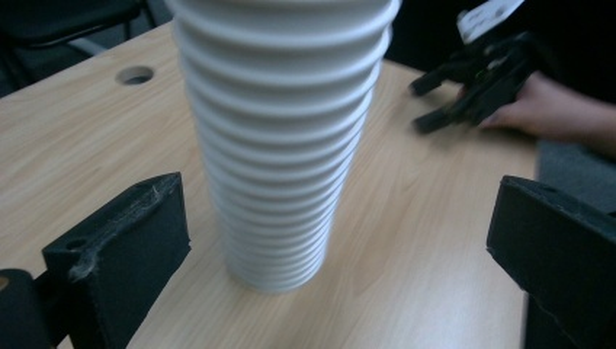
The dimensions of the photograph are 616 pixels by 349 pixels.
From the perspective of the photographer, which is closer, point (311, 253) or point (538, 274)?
point (538, 274)

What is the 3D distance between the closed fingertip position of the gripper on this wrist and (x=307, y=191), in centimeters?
5.0

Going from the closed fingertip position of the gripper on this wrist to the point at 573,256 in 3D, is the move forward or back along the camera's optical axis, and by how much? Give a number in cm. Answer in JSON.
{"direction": "back", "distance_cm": 4.6}

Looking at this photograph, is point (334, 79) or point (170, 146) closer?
point (334, 79)

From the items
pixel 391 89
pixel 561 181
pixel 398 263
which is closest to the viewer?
pixel 398 263

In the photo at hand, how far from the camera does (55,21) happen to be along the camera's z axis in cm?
90.2

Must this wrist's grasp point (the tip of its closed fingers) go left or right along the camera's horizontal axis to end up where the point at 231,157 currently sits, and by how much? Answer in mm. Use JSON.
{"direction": "left", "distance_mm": 45}

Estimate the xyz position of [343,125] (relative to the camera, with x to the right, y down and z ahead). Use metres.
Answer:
(0.015, -0.021, 0.138)

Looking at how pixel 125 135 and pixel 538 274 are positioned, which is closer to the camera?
pixel 538 274

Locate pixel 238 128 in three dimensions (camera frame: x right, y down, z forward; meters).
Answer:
(-0.029, -0.019, 0.132)

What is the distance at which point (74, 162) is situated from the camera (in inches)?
13.02

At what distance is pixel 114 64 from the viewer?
1.494ft

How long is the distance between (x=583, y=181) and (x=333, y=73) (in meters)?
1.619

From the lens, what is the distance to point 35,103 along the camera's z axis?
0.389m

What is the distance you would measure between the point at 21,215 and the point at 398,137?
395mm

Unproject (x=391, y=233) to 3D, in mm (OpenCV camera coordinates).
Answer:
(79, 55, 298)

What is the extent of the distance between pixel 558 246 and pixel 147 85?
471 millimetres

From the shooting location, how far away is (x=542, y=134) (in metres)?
0.379

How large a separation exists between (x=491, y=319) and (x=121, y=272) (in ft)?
0.919

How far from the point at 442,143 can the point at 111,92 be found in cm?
43.1

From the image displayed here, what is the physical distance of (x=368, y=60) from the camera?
119 millimetres

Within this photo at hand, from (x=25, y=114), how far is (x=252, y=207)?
1.254 feet

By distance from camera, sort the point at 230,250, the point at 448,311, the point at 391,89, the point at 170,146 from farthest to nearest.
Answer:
1. the point at 391,89
2. the point at 170,146
3. the point at 448,311
4. the point at 230,250

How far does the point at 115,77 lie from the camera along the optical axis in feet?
1.429

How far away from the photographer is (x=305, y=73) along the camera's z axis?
0.368ft

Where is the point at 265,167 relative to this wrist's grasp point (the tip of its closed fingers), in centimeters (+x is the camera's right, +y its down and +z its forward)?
(-2.9, -1.1, 3.2)

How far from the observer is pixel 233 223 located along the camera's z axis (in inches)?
7.54
